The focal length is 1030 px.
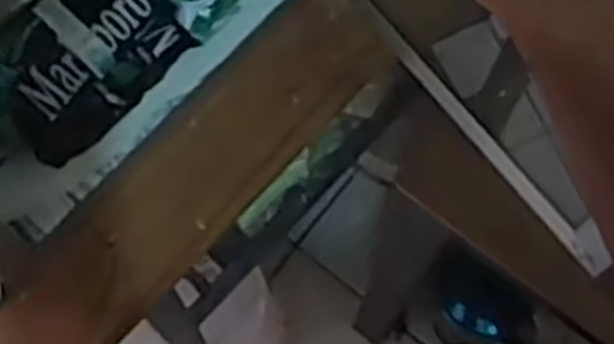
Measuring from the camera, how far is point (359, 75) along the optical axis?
760 mm

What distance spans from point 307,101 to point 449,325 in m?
0.803

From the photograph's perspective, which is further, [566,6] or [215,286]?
[215,286]

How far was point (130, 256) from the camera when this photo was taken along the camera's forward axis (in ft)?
2.356

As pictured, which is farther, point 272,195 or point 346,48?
point 272,195

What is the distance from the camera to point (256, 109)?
29.75 inches

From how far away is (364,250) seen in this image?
149.2 cm

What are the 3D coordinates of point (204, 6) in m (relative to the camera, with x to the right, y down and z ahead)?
(-0.071, -0.115, 0.713)

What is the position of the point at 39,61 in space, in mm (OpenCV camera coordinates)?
(-170, -71, 652)

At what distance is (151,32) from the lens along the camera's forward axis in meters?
0.687

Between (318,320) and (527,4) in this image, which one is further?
(318,320)

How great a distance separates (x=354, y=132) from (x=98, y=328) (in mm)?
568

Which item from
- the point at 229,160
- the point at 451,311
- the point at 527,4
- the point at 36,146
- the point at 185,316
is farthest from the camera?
the point at 451,311

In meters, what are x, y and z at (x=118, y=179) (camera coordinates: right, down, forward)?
(-0.135, 0.006, 0.737)

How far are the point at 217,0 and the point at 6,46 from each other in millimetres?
149

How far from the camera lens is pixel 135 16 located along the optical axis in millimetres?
670

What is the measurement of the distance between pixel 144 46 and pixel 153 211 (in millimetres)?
119

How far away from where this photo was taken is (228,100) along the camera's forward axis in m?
0.760

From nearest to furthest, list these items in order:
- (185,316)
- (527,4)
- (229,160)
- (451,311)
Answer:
(527,4), (229,160), (185,316), (451,311)

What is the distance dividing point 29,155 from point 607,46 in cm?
44.5

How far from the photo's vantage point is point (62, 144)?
2.199 feet

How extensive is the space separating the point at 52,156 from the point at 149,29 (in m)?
0.106

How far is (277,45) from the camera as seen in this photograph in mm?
767
